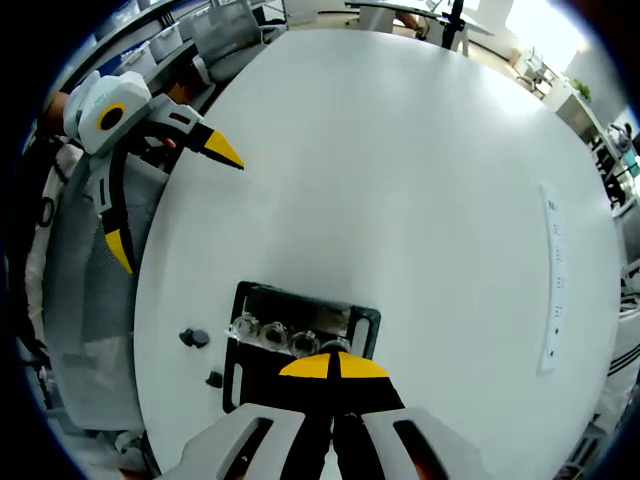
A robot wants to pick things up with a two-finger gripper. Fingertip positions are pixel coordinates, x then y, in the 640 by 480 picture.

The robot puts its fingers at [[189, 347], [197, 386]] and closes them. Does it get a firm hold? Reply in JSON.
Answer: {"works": false, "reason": "finger_hits_object"}

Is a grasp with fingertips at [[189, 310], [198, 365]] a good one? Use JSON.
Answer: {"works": true}

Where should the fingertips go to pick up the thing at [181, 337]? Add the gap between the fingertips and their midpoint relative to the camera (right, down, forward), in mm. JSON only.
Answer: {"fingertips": [[196, 359], [199, 316]], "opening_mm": 51, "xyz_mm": [-144, 92, 186]}

